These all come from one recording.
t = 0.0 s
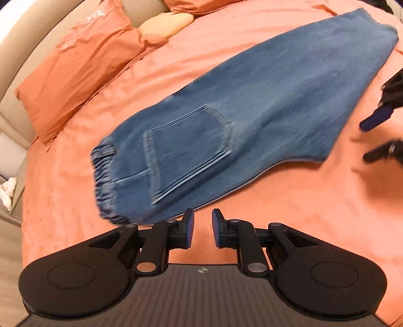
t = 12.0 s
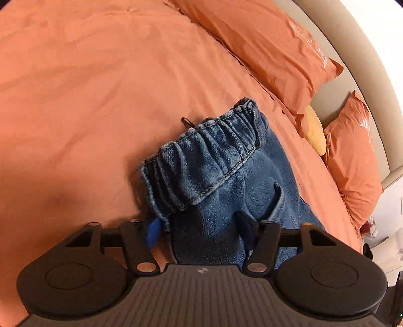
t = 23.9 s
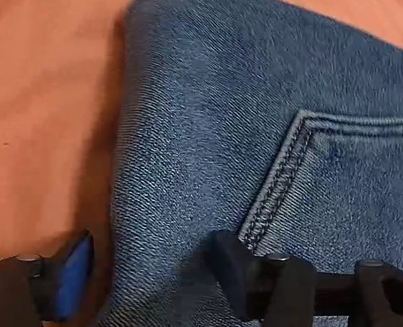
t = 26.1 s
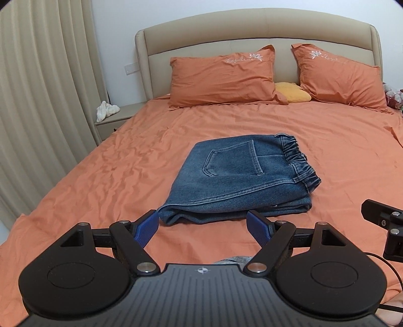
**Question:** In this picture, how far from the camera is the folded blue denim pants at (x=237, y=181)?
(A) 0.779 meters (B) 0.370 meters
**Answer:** B

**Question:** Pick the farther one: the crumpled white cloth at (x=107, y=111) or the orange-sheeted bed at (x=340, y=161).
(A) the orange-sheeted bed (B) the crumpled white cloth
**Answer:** B

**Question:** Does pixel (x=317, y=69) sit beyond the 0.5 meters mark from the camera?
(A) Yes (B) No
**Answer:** A

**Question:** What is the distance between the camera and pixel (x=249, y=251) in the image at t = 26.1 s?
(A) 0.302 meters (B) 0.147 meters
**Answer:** A

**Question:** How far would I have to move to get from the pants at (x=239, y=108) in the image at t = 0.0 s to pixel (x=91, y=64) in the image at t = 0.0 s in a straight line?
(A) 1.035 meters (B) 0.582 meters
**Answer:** B

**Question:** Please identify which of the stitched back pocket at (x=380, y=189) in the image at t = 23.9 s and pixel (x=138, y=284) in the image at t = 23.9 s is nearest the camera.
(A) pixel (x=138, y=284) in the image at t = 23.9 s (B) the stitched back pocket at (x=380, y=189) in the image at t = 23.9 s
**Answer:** A

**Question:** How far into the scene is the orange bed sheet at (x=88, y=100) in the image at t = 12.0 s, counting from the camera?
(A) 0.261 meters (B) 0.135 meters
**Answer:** B

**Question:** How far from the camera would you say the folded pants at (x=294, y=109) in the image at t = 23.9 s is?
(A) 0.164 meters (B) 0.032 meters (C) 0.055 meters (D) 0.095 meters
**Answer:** A

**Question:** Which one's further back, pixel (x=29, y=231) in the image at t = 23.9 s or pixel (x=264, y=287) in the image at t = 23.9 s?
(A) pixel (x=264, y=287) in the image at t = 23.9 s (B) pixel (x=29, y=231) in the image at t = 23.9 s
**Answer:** B

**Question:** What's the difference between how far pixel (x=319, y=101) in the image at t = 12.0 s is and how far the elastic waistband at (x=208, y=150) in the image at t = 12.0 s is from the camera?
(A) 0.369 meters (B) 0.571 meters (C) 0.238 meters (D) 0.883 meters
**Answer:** B

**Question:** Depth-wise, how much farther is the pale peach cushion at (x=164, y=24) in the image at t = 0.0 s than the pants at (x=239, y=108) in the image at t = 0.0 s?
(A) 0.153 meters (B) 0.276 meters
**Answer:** B

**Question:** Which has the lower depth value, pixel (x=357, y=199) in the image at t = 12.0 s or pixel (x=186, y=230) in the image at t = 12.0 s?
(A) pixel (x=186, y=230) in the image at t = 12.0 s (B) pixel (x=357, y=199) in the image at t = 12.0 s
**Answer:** A

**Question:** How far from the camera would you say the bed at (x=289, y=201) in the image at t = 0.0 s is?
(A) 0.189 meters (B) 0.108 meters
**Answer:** A

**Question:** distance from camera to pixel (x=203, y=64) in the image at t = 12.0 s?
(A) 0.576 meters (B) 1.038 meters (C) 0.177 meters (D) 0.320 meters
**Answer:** D

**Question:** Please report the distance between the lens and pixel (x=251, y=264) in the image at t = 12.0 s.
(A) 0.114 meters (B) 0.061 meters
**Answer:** B

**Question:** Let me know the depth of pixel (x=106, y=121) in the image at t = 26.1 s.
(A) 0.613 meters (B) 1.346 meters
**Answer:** B

